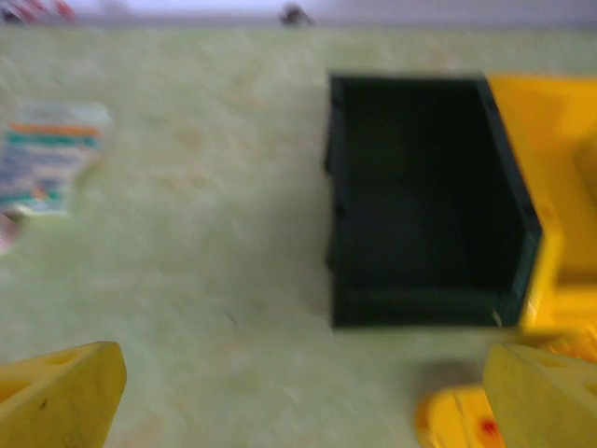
Q1. Bucketing x into two bins where bin 0 is the left half, which does the part of the black bin at pixel (428, 201) fall in, column 1 or column 0?
A1. Column 1

Q2. Is a leftward sweep from the image centre the one that risks meeting the black bin at pixel (428, 201)?
A2. No

Q3. Which side of the image has the orange bin at pixel (551, 168) in it, right or left?
A3. Right

